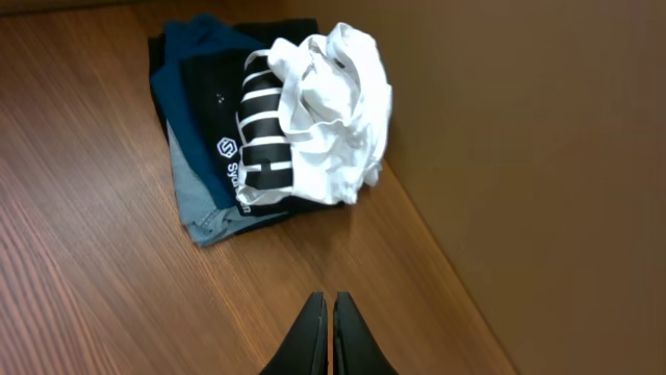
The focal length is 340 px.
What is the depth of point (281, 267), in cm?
48.2
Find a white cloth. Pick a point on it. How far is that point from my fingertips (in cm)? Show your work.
Where the fingertips would meet: at (330, 307), depth ≈ 9.5 cm
White cloth: at (334, 108), depth ≈ 35.6 cm
Forward = object depth − fingertip depth = 35.6 − 9.5 = 26.1 cm
Right of the fingertips ≈ 0.1 cm
Down from the fingertips ≈ -11.7 cm
Total distance = √(forward² + right² + down²) = √(26.1² + 0.1² + (-11.7)²) = 28.6 cm
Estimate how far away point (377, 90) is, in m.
0.371
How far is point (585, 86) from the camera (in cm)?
37.8
